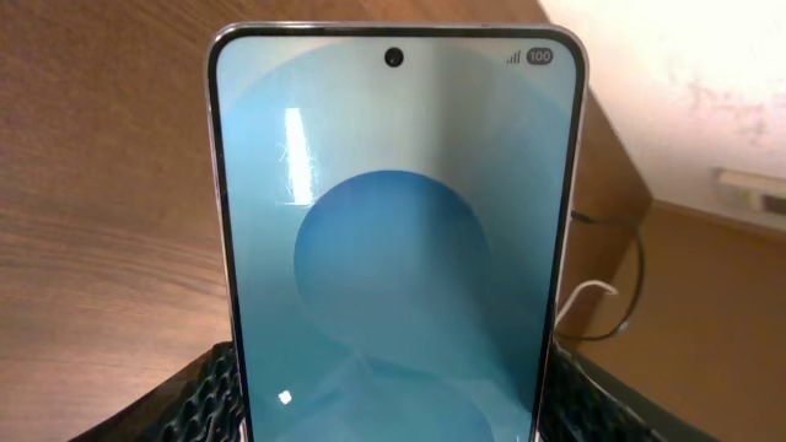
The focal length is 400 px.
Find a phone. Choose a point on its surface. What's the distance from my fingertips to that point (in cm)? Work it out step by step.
Where the fingertips would meet: pixel (389, 362), depth ≈ 9.5 cm
Phone: pixel (394, 128), depth ≈ 7.7 cm
Ahead = object depth − fingertip depth = 7.7 − 9.5 = -1.8 cm
Right of the fingertips ≈ 0.1 cm
Down from the fingertips ≈ -5.2 cm
Straight-line distance = √(ahead² + right² + down²) = √((-1.8)² + 0.1² + (-5.2)²) = 5.5 cm
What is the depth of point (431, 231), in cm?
8.2
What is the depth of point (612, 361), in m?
0.813
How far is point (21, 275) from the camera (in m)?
0.245
